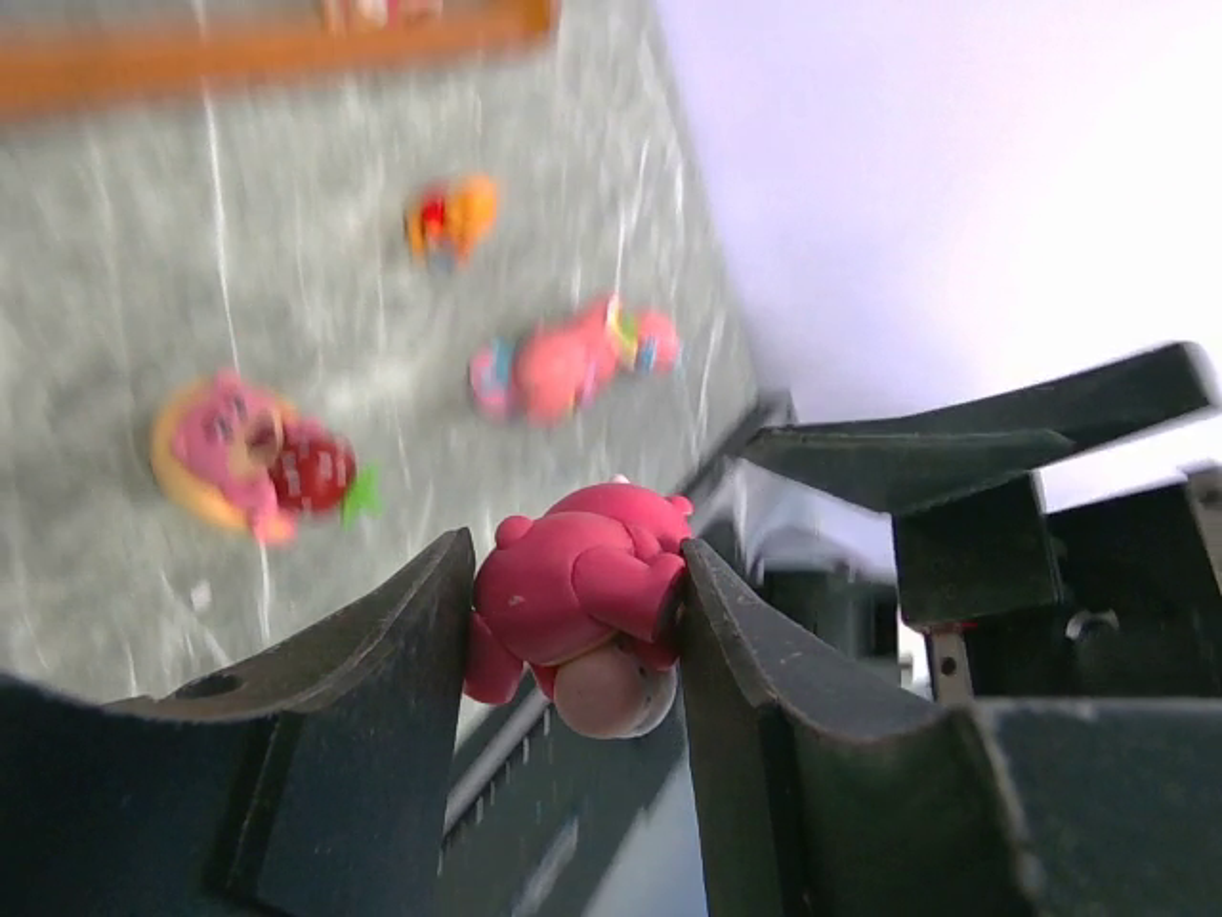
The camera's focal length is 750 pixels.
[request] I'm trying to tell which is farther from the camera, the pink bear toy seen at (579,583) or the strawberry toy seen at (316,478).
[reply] I'd go with the strawberry toy.
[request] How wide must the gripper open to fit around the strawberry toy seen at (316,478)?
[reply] Approximately 3.5 centimetres.
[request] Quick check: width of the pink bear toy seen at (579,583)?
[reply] Best guess: 3.6 centimetres.
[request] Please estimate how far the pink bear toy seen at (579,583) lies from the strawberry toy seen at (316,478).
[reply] roughly 16.0 centimetres
